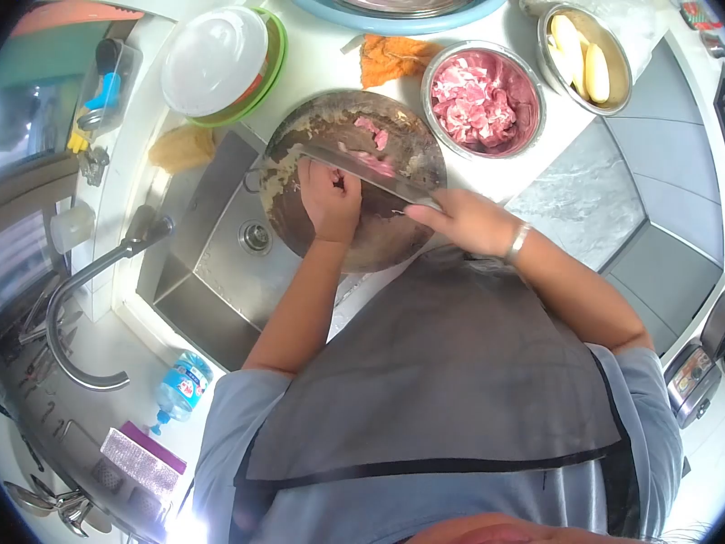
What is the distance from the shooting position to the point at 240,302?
0.858 metres

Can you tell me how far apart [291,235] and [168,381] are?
1.942ft

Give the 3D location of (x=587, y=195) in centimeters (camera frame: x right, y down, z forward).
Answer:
(118.3, -40.2, 107.7)

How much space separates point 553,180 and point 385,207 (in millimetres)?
1187

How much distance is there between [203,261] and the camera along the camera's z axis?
805 mm

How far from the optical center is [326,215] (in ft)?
1.198

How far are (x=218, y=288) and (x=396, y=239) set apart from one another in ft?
2.264

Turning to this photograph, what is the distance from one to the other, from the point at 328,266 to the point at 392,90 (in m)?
0.287

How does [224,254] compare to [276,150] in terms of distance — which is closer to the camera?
[276,150]

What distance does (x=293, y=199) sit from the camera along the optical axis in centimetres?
42.1

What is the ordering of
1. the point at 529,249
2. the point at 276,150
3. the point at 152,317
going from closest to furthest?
1. the point at 529,249
2. the point at 276,150
3. the point at 152,317

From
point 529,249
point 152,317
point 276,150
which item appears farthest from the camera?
point 152,317

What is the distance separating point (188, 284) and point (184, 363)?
0.292 meters

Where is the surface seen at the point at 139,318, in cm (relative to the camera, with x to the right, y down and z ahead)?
(-71.3, 15.1, 66.9)

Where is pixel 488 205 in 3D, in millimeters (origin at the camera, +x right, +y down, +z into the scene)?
(137, -72, 277)

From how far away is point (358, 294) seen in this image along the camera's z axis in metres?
0.525

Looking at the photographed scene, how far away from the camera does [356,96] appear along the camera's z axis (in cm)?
34.1

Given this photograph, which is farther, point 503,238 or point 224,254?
point 224,254

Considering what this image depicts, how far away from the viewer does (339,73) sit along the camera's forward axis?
0.360 meters

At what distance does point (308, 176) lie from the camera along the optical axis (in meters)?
0.351

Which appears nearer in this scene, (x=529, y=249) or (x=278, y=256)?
(x=529, y=249)

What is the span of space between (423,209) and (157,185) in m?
0.566

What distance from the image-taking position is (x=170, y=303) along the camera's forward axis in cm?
82.2
